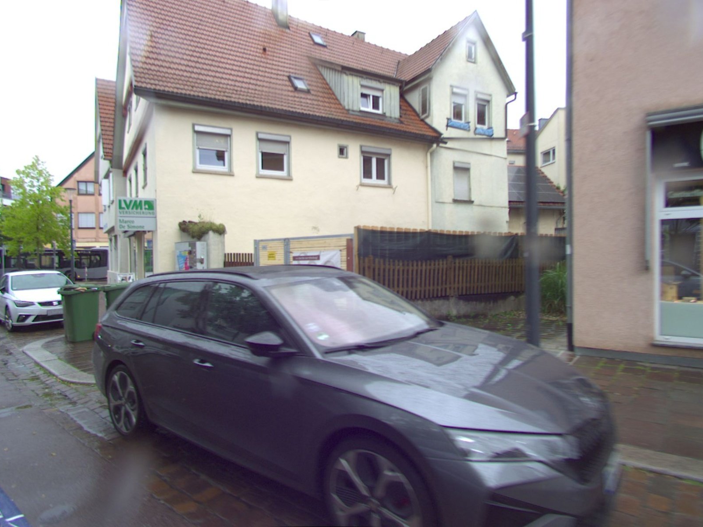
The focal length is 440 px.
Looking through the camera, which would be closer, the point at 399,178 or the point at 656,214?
the point at 656,214

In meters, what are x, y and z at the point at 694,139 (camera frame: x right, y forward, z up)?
(3.96, 5.31, 1.39)

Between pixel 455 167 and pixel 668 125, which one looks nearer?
pixel 668 125

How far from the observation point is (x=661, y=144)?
5447mm

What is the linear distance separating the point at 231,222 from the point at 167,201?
6.02 feet

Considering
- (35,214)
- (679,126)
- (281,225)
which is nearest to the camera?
(679,126)

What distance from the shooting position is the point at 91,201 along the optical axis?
142ft

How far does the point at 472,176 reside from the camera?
17547 mm

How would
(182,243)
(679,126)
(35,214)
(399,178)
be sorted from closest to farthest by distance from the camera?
(679,126), (182,243), (399,178), (35,214)

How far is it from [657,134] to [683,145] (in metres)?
0.32

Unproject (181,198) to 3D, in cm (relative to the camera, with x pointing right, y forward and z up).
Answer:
(-468, 1180, 174)

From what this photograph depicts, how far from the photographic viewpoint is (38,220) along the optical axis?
20.3 meters

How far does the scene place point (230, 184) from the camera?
493 inches

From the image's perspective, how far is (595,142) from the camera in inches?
231

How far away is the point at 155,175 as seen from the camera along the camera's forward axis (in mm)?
11476

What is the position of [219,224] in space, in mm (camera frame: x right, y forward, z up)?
(-3776, 12361, 1081)

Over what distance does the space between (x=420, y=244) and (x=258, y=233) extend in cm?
547

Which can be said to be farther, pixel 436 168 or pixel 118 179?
pixel 118 179

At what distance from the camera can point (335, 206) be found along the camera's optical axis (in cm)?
1429

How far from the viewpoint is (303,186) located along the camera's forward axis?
13.7 meters

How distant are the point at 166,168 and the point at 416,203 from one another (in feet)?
28.2

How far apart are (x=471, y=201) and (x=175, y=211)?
1101cm

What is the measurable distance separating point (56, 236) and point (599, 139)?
2298 cm
